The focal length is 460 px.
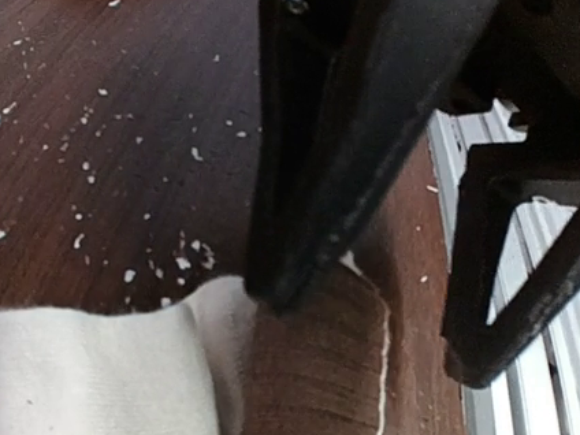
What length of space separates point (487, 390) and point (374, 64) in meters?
0.135

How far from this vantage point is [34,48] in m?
0.164

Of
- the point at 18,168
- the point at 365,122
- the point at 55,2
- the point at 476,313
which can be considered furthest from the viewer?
the point at 55,2

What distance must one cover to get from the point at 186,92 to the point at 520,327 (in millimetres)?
151

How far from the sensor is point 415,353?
147 mm

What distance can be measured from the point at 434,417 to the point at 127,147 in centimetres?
13.7

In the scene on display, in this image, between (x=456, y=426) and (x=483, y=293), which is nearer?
(x=483, y=293)

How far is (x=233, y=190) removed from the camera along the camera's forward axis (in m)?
0.159

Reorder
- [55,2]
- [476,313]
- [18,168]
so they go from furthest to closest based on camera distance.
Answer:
[55,2] → [18,168] → [476,313]

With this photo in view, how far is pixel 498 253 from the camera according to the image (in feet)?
0.397

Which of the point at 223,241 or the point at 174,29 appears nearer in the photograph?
the point at 223,241

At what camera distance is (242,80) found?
20.4 cm

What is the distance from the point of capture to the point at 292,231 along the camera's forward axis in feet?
0.246

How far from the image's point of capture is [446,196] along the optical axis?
0.702 ft

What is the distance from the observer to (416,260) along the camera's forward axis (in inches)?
6.93

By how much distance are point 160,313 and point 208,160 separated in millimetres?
70

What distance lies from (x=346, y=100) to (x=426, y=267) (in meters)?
0.123

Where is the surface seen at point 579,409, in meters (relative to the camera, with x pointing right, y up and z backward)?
(0.125, -0.082, -0.159)

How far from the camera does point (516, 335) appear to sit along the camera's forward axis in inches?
3.70

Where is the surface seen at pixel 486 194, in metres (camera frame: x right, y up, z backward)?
(0.057, 0.007, -0.125)

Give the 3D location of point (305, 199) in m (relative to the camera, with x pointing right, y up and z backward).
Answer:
(0.003, 0.003, -0.073)

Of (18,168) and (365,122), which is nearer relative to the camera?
(365,122)

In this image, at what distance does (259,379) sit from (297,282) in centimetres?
2.7
